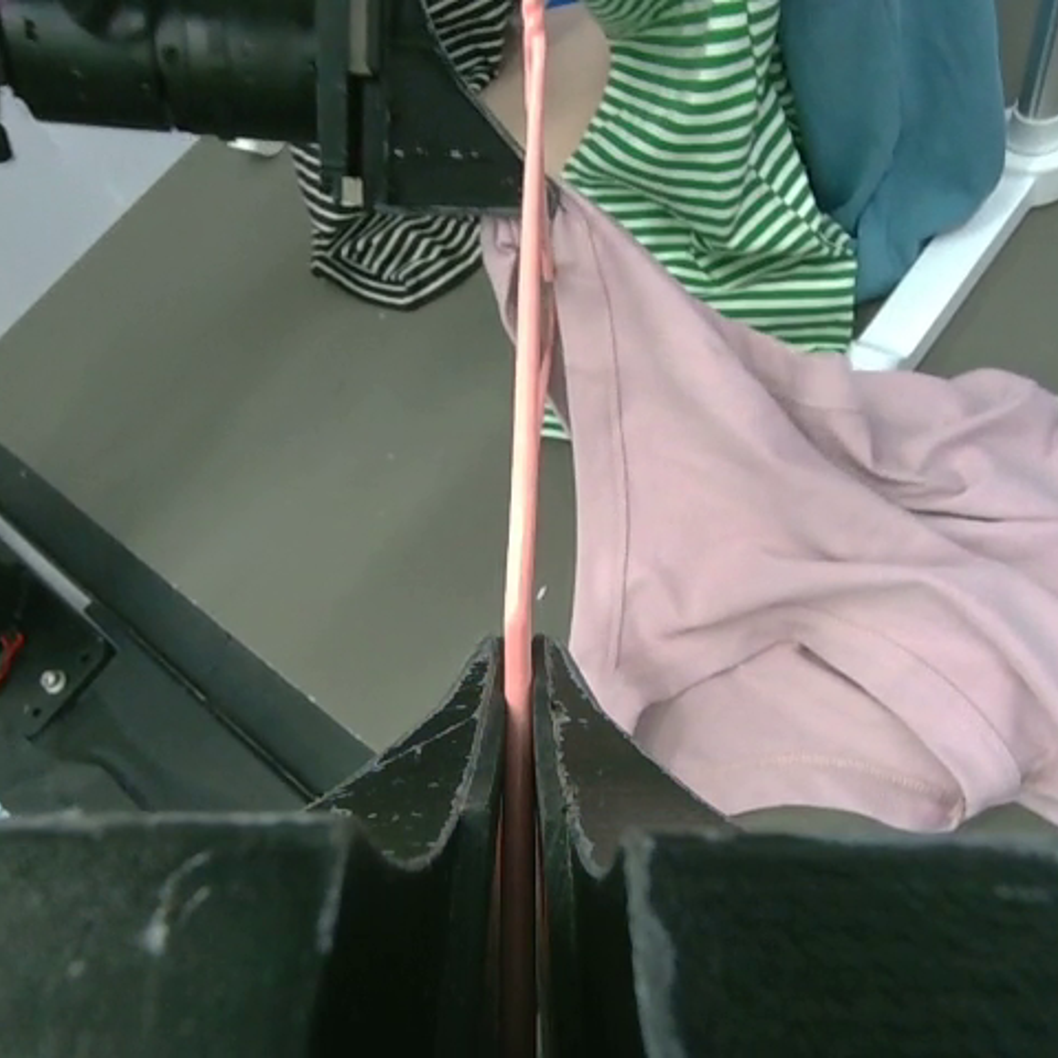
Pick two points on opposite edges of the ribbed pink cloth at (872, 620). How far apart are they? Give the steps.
Real span ≈ 22.9 cm
Edge pixels: (798, 803), (974, 372)
Apparent span = sqrt((974 - 798)^2 + (803 - 372)^2) = 466 px
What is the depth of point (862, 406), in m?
0.416
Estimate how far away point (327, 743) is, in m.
0.463
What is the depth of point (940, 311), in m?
0.459
